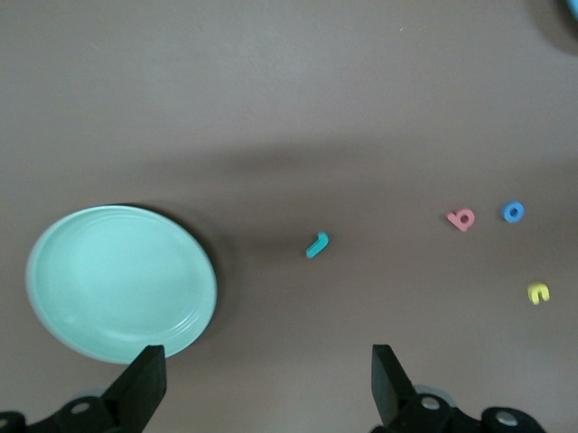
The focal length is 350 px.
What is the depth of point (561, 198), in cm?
42.9
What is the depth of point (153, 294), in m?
0.412
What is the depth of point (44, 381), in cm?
44.3
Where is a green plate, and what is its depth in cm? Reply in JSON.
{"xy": [121, 281], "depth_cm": 40.5}
